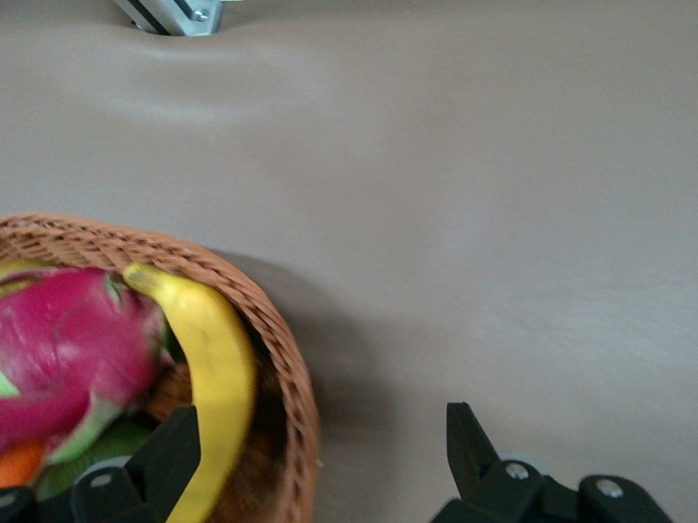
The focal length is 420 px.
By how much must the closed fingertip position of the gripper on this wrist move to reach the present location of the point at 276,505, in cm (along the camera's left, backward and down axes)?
(3.2, -7.5, 7.8)

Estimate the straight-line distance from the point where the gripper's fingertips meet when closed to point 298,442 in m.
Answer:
0.082

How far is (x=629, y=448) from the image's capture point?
0.836 feet

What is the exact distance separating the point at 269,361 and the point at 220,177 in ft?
0.552

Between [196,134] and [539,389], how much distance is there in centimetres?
32.9

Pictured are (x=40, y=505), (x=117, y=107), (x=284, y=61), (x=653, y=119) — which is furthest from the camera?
(x=117, y=107)

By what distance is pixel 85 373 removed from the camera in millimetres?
234

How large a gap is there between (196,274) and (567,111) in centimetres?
27.6

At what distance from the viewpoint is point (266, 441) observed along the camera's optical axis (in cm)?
27.2

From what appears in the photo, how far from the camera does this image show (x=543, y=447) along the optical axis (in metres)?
0.265

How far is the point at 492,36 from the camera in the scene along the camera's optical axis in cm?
31.7

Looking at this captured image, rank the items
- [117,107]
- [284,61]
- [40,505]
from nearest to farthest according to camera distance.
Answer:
[40,505]
[284,61]
[117,107]

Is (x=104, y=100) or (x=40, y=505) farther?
(x=104, y=100)

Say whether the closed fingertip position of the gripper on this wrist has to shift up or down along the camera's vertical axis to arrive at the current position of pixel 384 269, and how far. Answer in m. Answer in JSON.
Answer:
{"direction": "up", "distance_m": 0.055}

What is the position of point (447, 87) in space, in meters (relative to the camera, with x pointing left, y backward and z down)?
(-0.073, -0.318, -0.133)

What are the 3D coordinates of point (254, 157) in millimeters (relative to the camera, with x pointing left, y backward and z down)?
(79, -343, -86)

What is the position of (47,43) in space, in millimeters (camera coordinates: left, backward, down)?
(300, -413, -218)

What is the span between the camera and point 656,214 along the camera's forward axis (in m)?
0.273

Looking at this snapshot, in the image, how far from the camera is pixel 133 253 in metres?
0.278

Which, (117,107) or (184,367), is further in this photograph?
(117,107)

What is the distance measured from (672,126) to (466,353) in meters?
0.205

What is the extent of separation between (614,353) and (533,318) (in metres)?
0.052

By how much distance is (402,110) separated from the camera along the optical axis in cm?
32.2

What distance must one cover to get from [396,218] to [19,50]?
0.422m

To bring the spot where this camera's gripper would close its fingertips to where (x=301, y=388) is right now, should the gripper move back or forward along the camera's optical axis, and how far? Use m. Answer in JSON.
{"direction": "forward", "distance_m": 0.072}

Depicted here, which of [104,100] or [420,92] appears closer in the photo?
[420,92]

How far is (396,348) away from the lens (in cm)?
29.5
